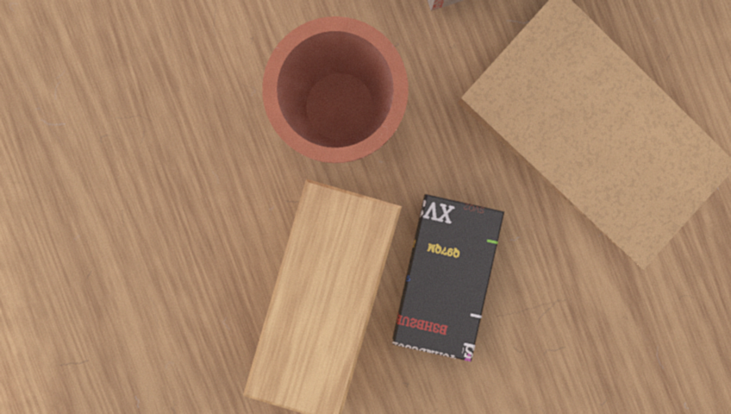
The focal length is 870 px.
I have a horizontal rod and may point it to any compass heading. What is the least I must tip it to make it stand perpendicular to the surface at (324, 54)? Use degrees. 9
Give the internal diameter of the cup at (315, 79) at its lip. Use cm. 3.9
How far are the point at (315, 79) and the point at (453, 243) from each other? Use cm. 8.3
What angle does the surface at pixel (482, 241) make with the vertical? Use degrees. 90
